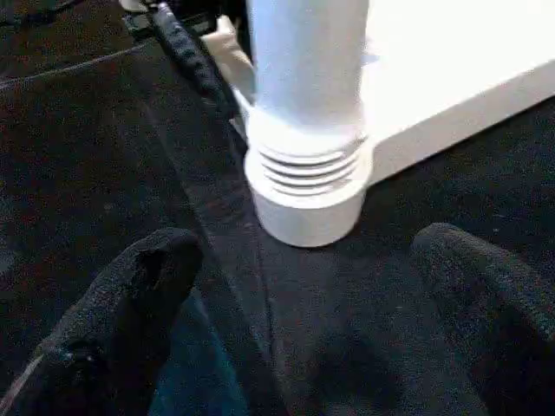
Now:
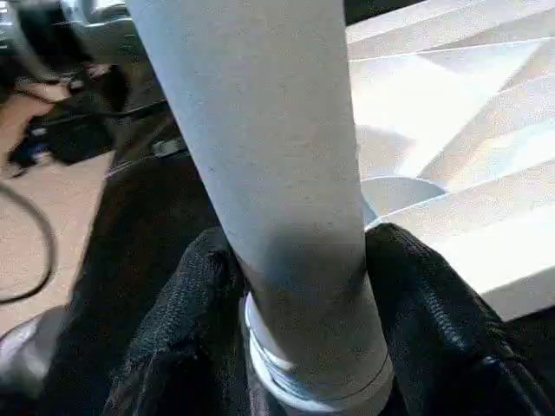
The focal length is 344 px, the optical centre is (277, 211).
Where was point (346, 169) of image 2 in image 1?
moved
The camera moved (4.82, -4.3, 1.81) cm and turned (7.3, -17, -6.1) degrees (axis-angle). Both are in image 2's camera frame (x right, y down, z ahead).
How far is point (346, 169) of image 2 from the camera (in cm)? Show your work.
Match in image 1: it moved, so can't triangulate
Depth by eye ≈ 7.5 cm
